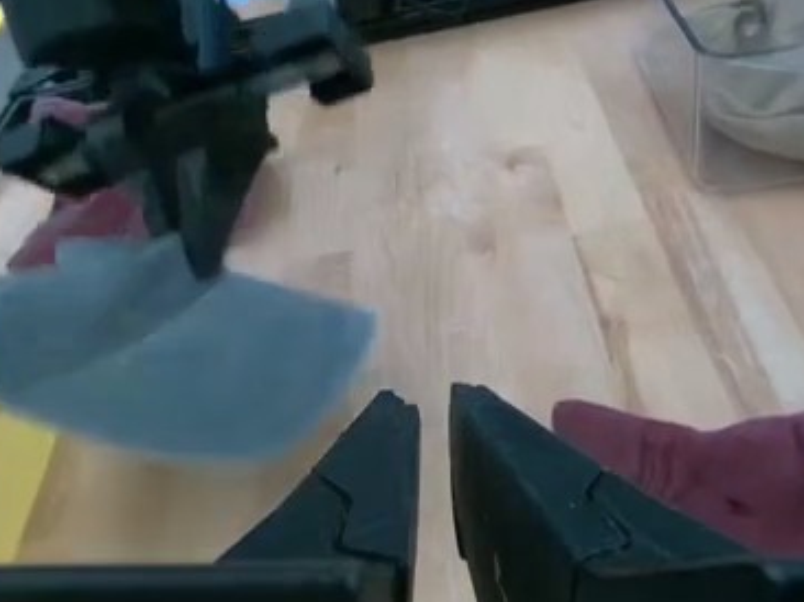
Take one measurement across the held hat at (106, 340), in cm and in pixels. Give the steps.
Real span ≈ 7.9 cm
Opposite edges: (95, 438), (119, 242)
Span in the image = sqrt((119 - 95)^2 + (438 - 242)^2) = 197 px
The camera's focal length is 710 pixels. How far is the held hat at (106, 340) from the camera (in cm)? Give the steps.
Distance from the camera = focal length * real span / span in the image = 710 * 7.9 / 197 = 28.5 cm
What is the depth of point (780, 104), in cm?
38.0
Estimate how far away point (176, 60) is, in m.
0.307
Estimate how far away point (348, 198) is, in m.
0.513
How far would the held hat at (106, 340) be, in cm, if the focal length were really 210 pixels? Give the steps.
Distance from the camera = focal length * real span / span in the image = 210 * 7.9 / 197 = 8.4 cm
